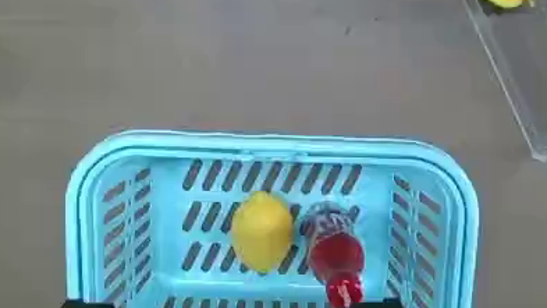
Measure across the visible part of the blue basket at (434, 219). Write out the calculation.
Real size ≈ 32.2 cm
Edges: (66, 269), (475, 284)
Apparent size = √((475 − 66)² + (284 − 269)²) = 409 px
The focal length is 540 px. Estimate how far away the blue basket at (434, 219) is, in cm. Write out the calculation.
Distance from the camera = focal length × real size ÷ apparent size = 540 × 32.2 ÷ 409 = 42.5 cm
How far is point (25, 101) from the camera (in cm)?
58.3
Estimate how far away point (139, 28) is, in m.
0.571
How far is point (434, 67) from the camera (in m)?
0.575
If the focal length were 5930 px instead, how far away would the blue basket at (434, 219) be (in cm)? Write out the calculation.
Distance from the camera = focal length × real size ÷ apparent size = 5930 × 32.2 ÷ 409 = 466.9 cm
